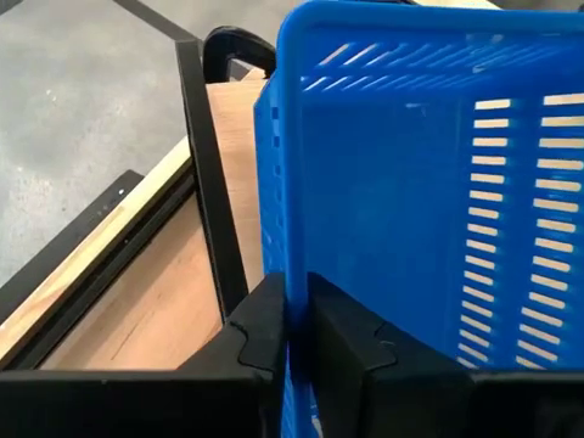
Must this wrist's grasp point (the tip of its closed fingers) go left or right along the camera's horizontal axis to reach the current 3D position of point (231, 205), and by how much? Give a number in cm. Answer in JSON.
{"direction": "left", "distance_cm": 3.2}

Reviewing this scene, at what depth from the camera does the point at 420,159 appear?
0.574ft

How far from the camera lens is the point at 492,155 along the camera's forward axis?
0.569ft

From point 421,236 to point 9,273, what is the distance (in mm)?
1220

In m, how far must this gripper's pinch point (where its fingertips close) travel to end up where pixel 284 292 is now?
0.021

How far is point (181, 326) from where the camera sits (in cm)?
30.5

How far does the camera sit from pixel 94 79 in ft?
4.472

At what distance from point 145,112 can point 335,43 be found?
4.568 ft

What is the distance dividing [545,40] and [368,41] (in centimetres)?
4.5

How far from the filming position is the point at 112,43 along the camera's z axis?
1448mm

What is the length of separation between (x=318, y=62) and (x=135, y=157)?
127.1 centimetres

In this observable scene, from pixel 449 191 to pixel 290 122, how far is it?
12.4 cm

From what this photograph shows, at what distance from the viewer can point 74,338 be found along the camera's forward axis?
11.20 inches

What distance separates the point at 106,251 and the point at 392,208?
23.2 centimetres

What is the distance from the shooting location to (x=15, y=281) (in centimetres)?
105.0

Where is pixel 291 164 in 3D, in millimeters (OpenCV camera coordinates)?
(0, -11, 80)

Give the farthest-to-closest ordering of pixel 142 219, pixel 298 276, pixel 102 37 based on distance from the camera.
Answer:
pixel 102 37 > pixel 142 219 > pixel 298 276

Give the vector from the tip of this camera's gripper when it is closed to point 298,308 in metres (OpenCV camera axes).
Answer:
(0.000, 0.000, -0.020)

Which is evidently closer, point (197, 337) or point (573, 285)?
point (573, 285)

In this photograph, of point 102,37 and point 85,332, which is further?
point 102,37

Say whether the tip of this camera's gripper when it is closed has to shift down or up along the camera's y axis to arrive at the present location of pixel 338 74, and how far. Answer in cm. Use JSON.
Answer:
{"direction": "up", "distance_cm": 6.8}

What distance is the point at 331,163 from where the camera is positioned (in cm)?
16.5

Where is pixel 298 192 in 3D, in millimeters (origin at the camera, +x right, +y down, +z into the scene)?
(1, -5, 82)

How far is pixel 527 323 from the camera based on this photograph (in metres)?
0.167

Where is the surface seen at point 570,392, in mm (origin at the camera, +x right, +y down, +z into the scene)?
(25, 16, 37)

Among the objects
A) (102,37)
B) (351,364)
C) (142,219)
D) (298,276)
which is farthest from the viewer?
(102,37)
